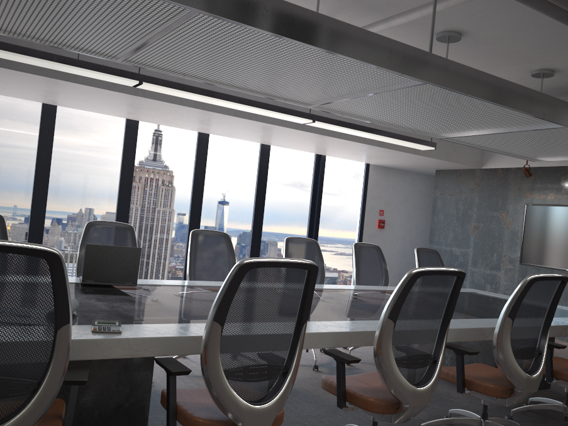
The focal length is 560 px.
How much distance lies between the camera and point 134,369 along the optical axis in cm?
304

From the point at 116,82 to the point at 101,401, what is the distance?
127 inches

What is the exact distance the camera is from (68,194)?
775 centimetres

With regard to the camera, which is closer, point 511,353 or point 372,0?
point 511,353

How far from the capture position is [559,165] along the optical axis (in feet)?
27.4

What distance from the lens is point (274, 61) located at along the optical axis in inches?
140

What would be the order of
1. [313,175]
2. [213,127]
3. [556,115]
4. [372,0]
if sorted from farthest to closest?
[313,175], [213,127], [372,0], [556,115]

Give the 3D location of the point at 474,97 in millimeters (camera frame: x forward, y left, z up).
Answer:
(3856, -1315, 799)

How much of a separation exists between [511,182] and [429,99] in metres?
5.51

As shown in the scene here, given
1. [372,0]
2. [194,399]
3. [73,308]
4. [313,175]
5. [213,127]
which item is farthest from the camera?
[313,175]

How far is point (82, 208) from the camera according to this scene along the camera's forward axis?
7.85 meters

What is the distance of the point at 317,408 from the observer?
400cm

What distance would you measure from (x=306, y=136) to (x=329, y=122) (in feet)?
5.16

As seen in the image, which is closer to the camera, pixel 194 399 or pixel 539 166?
pixel 194 399

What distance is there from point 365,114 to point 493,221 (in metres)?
5.19

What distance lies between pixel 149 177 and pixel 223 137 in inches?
55.5

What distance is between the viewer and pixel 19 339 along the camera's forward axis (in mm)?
1913

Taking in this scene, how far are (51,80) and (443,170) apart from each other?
22.7 feet

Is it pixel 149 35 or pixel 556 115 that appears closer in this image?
pixel 149 35

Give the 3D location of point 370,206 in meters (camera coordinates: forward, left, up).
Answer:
(10.66, -1.66, 0.13)

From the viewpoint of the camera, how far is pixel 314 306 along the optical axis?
3.87 meters

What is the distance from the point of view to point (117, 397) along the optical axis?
2996mm

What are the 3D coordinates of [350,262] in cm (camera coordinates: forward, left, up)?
(1049, -125, -92)
